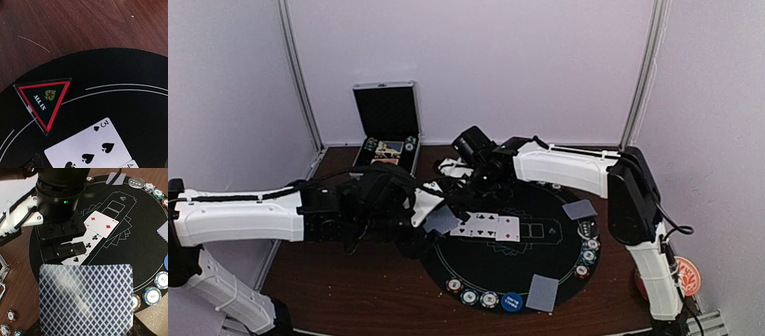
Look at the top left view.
(1) Measure the gap from the fingertips to the red-edged triangle marker near x=45, y=98.
Solution: around 0.099 metres
